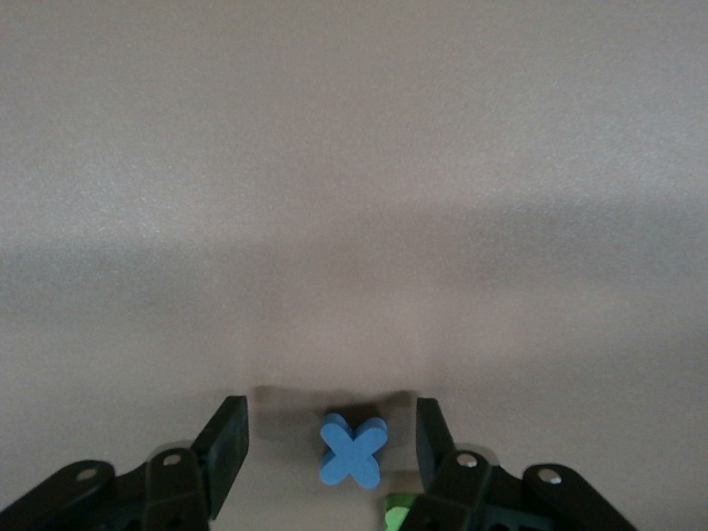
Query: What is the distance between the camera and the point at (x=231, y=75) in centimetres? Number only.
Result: 14.8
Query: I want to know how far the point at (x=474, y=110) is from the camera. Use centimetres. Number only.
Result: 14.8
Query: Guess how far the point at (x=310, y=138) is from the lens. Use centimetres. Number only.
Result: 15.0
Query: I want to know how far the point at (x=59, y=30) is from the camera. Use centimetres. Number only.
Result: 14.7
